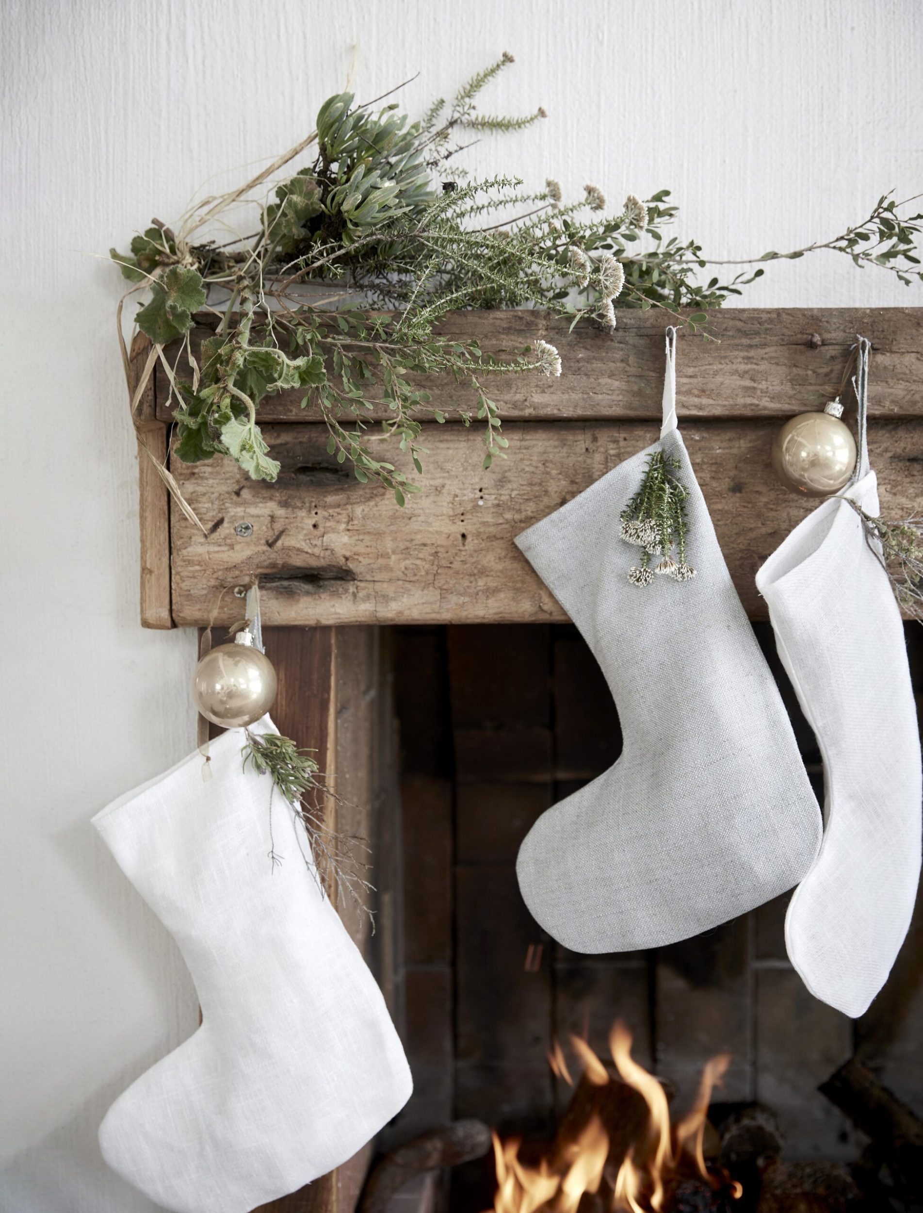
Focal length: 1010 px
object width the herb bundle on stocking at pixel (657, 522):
5 cm
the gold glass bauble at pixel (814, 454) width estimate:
7 cm
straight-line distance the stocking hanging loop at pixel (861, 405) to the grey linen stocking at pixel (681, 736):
31 cm
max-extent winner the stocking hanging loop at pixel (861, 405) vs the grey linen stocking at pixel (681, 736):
The grey linen stocking
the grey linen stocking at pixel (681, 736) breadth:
22 cm
